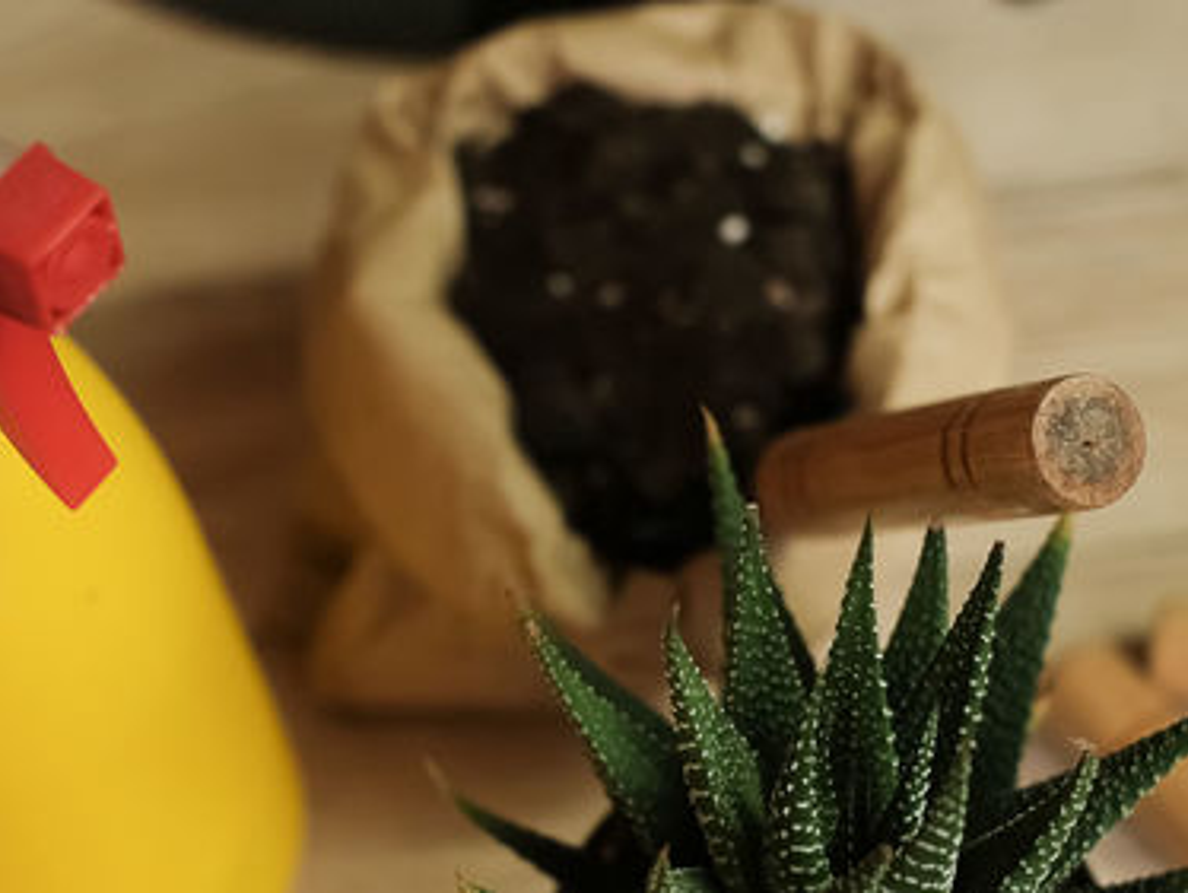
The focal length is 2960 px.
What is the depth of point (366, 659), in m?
0.58
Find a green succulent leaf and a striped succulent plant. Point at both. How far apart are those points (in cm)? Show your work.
Green succulent leaf: at (754, 624), depth ≈ 45.0 cm
Striped succulent plant: at (846, 748), depth ≈ 45.5 cm
Gap across the image ≈ 2.4 cm
Depth gap = 45.5 − 45.0 = 0.5 cm
Straight-line distance = √(gap across the image² + depth gap²) = √(2.4² + 0.5²) = 2.5 cm
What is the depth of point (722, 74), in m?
0.61
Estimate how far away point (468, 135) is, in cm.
60.2
